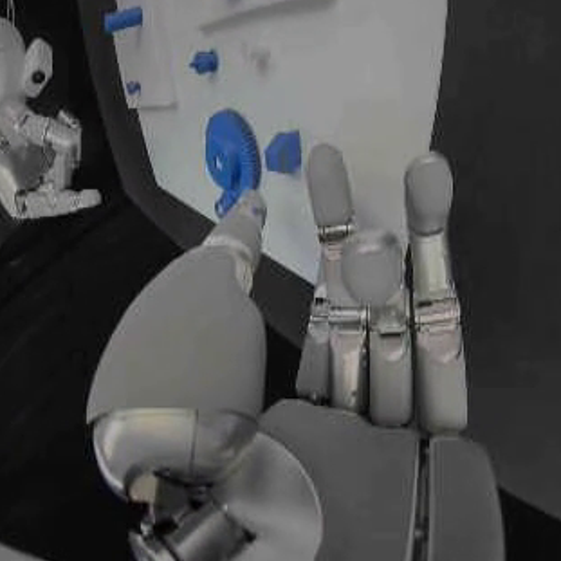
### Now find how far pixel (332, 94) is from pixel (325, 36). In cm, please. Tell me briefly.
The straight-line distance between pixel (325, 36) and pixel (332, 94) is 2.8 cm.

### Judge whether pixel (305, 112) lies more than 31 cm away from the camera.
No

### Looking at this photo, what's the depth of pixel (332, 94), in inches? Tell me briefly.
The z-distance from the camera to pixel (332, 94) is 5.0 in.

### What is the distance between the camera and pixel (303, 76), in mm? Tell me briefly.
From the viewpoint of this photo, pixel (303, 76) is 131 mm away.

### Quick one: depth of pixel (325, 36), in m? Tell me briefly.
Seen from the camera, pixel (325, 36) lies at a depth of 0.110 m.

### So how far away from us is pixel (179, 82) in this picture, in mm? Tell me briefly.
Seen from the camera, pixel (179, 82) lies at a depth of 198 mm.

